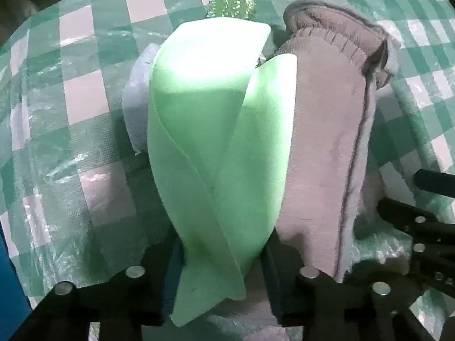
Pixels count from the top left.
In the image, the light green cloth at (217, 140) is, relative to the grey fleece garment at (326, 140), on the left.
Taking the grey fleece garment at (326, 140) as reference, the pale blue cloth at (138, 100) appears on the left side in the photo.
